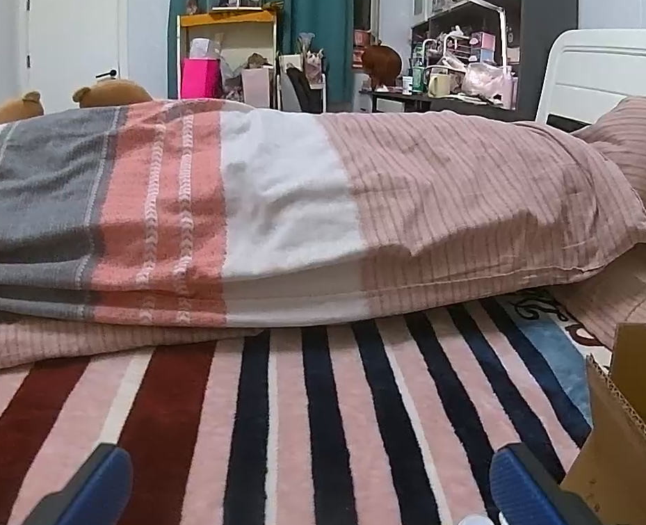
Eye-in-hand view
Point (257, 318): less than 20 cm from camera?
no
